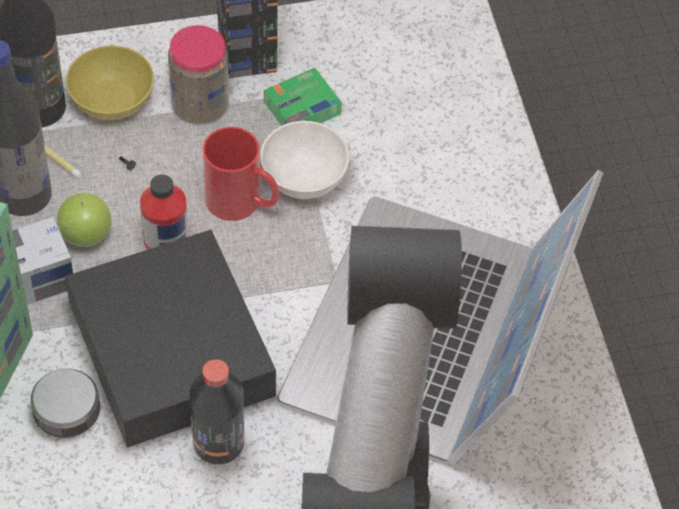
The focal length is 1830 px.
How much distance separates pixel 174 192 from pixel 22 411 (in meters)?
0.341

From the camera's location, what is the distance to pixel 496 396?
2176 millimetres

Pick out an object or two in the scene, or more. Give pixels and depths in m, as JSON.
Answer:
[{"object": "pen", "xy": [62, 162], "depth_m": 2.515}, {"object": "box", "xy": [166, 332], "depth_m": 2.300}]

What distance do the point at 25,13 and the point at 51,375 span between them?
0.477m

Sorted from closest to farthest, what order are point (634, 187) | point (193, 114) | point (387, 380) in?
point (387, 380), point (193, 114), point (634, 187)

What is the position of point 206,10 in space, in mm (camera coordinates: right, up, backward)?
(-254, 467, -3503)

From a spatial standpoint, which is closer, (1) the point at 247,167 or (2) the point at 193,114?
(1) the point at 247,167

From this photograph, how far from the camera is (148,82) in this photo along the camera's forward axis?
2.575m

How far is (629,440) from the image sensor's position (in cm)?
231.4

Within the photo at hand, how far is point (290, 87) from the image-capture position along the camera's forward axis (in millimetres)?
2578

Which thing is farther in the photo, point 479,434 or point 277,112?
point 277,112

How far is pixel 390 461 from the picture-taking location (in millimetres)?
1739

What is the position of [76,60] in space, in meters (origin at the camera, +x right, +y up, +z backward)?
(-0.369, 0.272, -2.568)

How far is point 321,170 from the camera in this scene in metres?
2.528

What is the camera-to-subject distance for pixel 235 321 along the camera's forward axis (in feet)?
7.586

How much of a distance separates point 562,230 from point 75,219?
634 millimetres

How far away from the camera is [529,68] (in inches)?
135.84

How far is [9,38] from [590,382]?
0.882 metres
